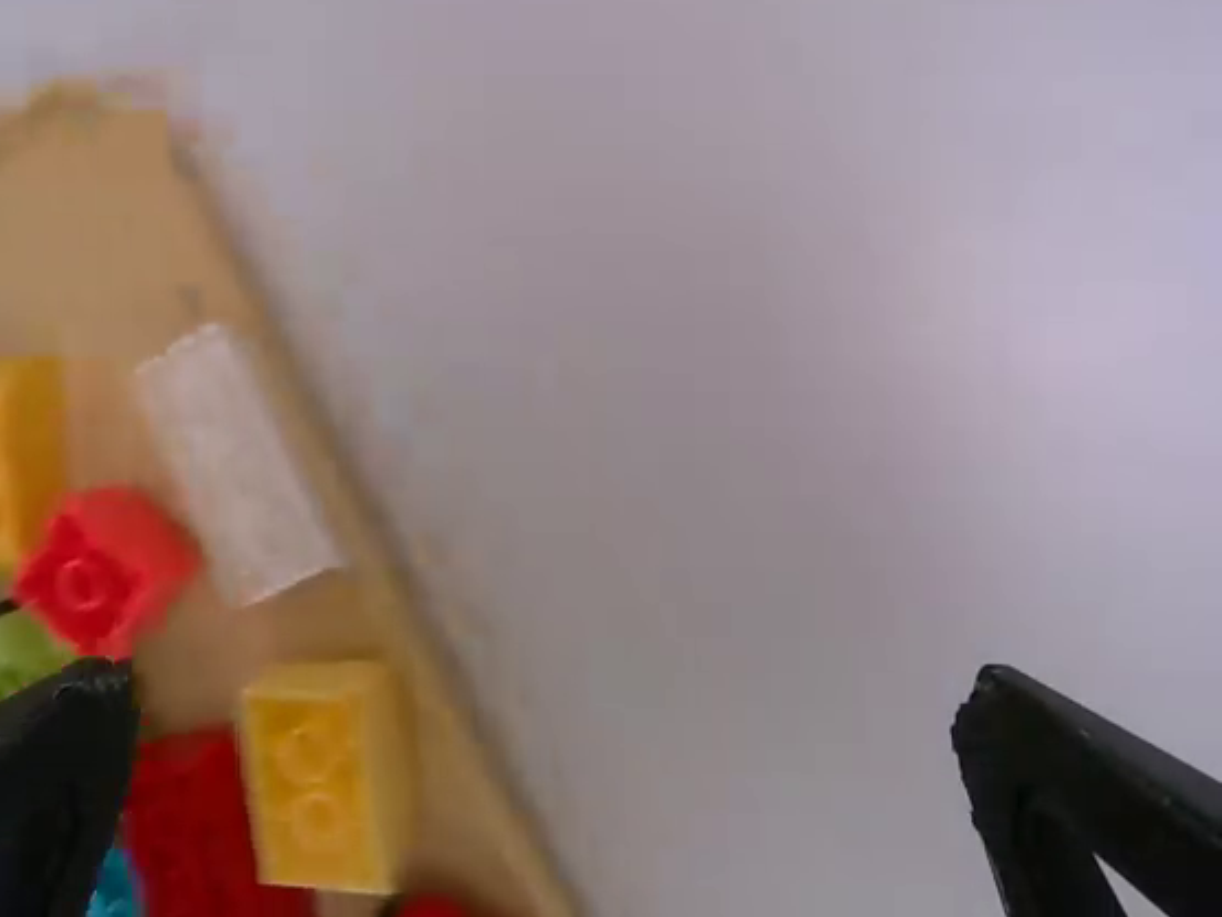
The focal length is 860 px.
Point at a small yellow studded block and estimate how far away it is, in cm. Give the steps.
Pixel: (317, 775)
Edges: (245, 785), (409, 775)
Apparent size = sqrt((409 - 245)^2 + (785 - 775)^2) = 164 px
True size: about 3.8 cm
Distance = focal length * true size / apparent size = 860 * 3.8 / 164 = 19.9 cm
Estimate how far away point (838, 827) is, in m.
0.19
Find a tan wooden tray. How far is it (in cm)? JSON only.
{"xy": [82, 260], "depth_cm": 22.5}
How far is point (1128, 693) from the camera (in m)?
0.17
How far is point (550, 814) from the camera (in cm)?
20.7
